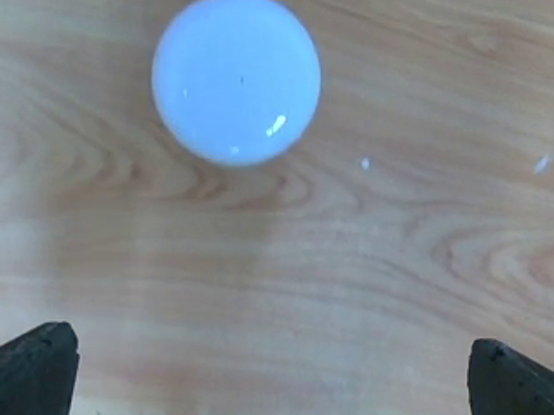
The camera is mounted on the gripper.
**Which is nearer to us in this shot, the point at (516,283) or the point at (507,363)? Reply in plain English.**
In the comparison between the point at (516,283) and the point at (507,363), the closer to the camera is the point at (507,363).

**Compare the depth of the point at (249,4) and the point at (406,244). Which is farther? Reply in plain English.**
Looking at the point at (249,4) and the point at (406,244), the one further back is the point at (406,244).

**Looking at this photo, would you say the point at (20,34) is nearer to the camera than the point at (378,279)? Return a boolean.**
True

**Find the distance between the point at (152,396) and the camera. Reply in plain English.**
Looking through the camera, the point at (152,396) is about 228 millimeters away.

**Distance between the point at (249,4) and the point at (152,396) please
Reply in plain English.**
In the real scene, the point at (249,4) and the point at (152,396) are separated by 130 millimeters, point to point.

